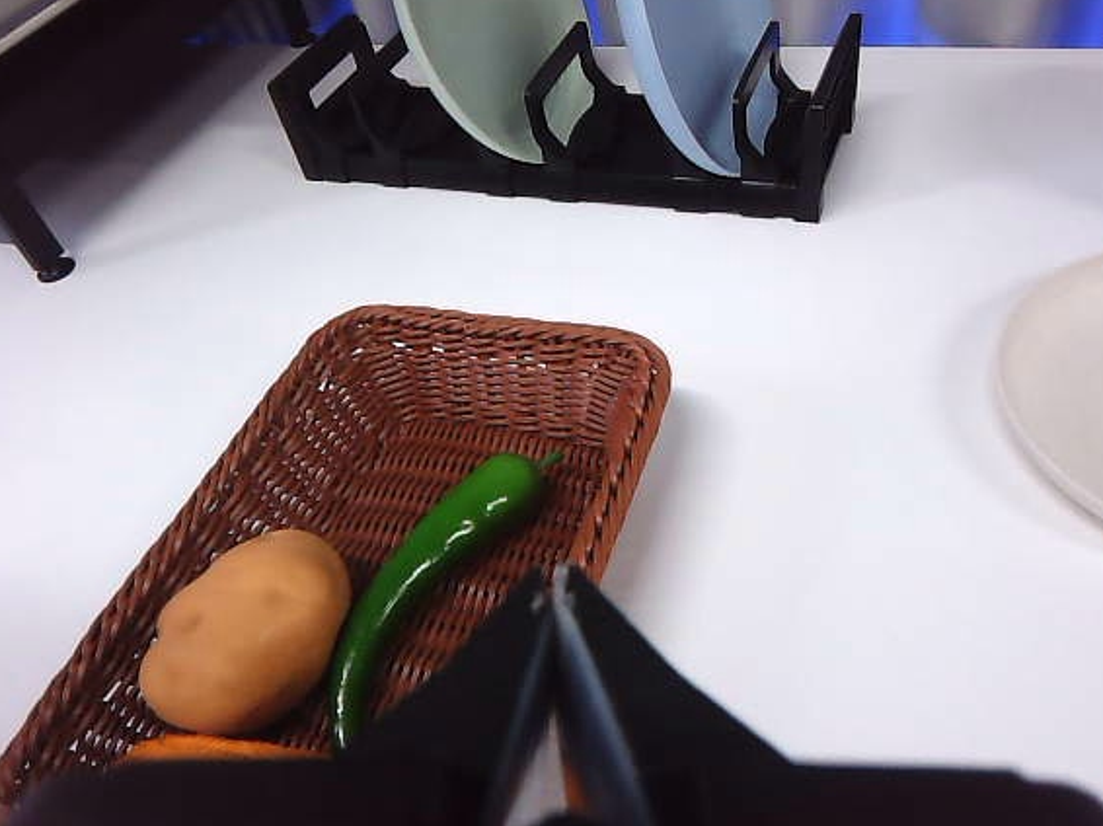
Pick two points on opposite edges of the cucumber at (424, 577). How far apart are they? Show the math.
True span ≈ 13.2 cm
Endpoints: (330, 699), (519, 456)
Span in pixels = √((519 − 330)² + (699 − 456)²) = 308 px
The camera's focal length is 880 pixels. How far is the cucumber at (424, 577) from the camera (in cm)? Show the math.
Depth = focal length × true span / span in pixels = 880 × 13.2 / 308 = 37.7 cm
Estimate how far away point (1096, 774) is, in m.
0.321
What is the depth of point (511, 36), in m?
0.629
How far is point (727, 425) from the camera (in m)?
0.464
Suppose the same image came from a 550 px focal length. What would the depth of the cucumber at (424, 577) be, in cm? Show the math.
Depth = focal length × true span / span in pixels = 550 × 13.2 / 308 = 23.6 cm
